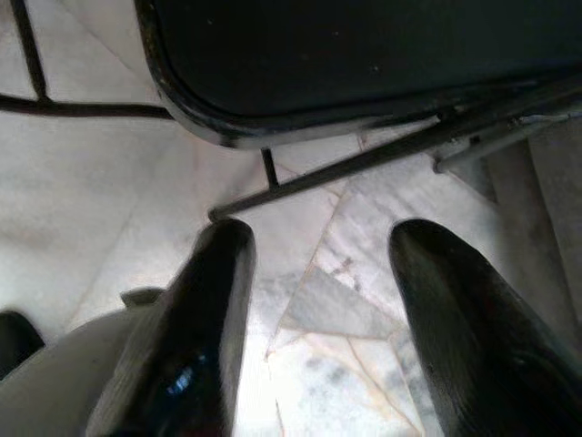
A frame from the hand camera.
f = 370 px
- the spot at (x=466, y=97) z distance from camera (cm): 28.7
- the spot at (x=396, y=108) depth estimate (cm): 27.0
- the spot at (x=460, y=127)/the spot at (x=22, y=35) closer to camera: spot at (x=460, y=127)
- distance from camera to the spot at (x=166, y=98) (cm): 25.4
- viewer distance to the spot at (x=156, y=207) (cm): 62.3
